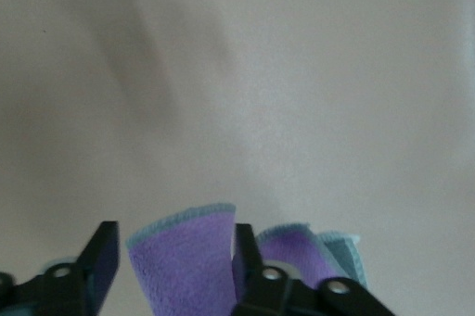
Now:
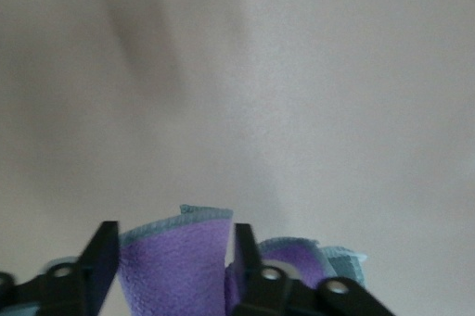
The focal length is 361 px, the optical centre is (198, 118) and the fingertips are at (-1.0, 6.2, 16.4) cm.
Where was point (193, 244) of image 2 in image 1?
[201, 234]
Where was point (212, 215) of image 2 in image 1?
[217, 208]
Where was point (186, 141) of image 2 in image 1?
[186, 163]
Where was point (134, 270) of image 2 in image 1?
[149, 263]
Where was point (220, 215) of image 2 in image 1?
[224, 208]
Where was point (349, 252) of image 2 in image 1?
[343, 235]
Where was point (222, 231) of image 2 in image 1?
[227, 222]
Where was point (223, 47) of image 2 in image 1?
[211, 71]
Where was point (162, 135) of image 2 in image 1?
[163, 159]
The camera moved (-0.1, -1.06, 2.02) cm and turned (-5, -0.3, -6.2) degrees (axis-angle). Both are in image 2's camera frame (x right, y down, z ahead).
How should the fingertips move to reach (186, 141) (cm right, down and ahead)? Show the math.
In image 1: (186, 163)
Lens distortion: small
Corrected for the turn = (186, 163) rotated by (5, 0.3, 6.2) degrees = (185, 130)
Parallax in y = 130 - 141 = -11 px
Pixels from centre = 130 - 118 = 12 px
Depth = (focal length * move down - pixels from centre * move ahead) / parallax = (361 * (-1.06) - 12 * 2.02) / (-11) = (-382.66 - 24.24) / (-11) = -406.9 / (-11) = 37.0 cm
Right of the camera = (x - centre x) * depth / focal length = (186 - 198) * 37.0 / 361 = -1.2 cm
Down from the camera = (y - centre y) * depth / focal length = (141 - 118) * 37.0 / 361 = 2.4 cm
Offset = (right, down, depth) - fingertips = (-1.2, 2.4, 37.0) - (-1.0, 6.2, 16.4) = (-0.2, -3.8, 20.6) cm
Between the fingers? no
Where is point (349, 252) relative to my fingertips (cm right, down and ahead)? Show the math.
In image 1: (343, 235)
Lens distortion: small
Corrected for the turn = (343, 235) rotated by (5, 0.3, 6.2) degrees = (330, 216)
Parallax in y = 216 - 252 = -36 px
Pixels from centre = 216 - 118 = 98 px
Depth = (focal length * move down - pixels from centre * move ahead) / parallax = (361 * (-1.06) - 98 * 2.02) / (-36) = (-382.66 - 197.96) / (-36) = -580.62 / (-36) = 16.1 cm
Right of the camera = (x - centre x) * depth / focal length = (349 - 198) * 16.1 / 361 = 6.7 cm
Down from the camera = (y - centre y) * depth / focal length = (252 - 118) * 16.1 / 361 = 6.0 cm
Offset = (right, down, depth) - fingertips = (6.7, 6.0, 16.1) - (-1.0, 6.2, 16.4) = (7.7, -0.2, -0.3) cm
Between the fingers? no
